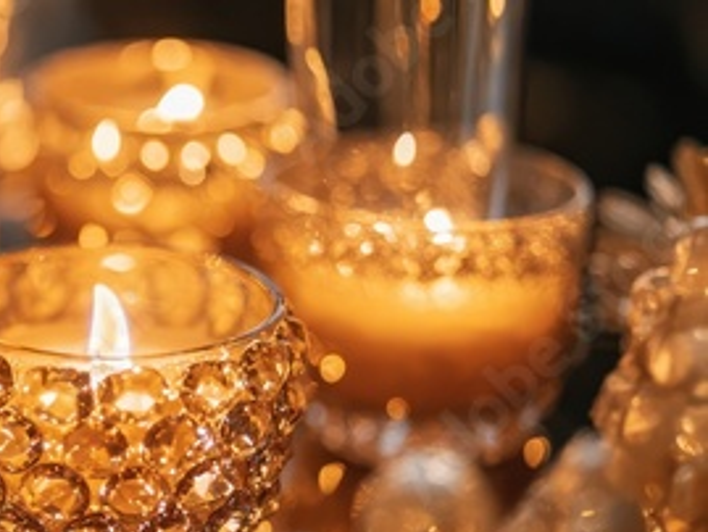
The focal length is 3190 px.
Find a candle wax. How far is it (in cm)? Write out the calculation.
Location: (432, 335)
Opposite edges: (298, 314), (567, 338)
Span in pixels = √((567 − 298)² + (338 − 314)²) = 270 px
Physical span ≈ 6.5 cm
Distance = focal length × physical span ÷ span in pixels = 3190 × 6.5 ÷ 270 = 76.8 cm
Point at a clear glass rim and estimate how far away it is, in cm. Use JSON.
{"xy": [130, 248], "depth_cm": 73.2}
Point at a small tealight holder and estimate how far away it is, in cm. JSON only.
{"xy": [101, 420], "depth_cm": 65.2}
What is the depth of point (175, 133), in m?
0.864
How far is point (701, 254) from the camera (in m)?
0.670
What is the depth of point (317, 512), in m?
0.747
